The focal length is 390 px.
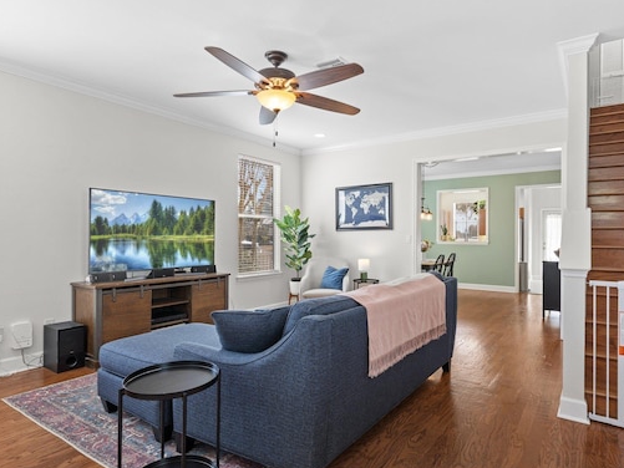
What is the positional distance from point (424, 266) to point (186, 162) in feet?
14.8

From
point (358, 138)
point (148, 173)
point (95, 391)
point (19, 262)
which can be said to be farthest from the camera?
point (358, 138)

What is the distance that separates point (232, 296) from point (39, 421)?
3035 mm

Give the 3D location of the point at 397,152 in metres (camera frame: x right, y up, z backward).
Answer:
(1.30, 1.22, -5.79)

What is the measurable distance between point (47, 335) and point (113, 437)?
1.83m

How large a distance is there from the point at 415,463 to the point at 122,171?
159 inches

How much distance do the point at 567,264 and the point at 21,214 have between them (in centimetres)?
450

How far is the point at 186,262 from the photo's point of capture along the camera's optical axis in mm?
4893

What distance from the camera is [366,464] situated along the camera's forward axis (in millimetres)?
2018

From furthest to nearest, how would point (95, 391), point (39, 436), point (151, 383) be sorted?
point (95, 391) > point (39, 436) > point (151, 383)

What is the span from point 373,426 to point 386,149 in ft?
14.6

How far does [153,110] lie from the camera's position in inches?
186

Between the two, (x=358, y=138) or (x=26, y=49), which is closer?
(x=26, y=49)

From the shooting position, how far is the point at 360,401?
2.03 metres

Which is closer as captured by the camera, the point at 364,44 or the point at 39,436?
the point at 39,436

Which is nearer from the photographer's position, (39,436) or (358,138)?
(39,436)

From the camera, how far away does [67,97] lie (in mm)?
4038

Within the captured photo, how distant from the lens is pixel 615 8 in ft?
8.16

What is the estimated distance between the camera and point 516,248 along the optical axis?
25.6 ft

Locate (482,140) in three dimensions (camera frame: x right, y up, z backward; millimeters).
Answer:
(2273, 1248, -5053)

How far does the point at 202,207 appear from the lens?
5.16 meters

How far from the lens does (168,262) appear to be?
469 cm

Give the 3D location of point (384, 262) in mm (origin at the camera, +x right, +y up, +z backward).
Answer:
(1114, -430, -5895)
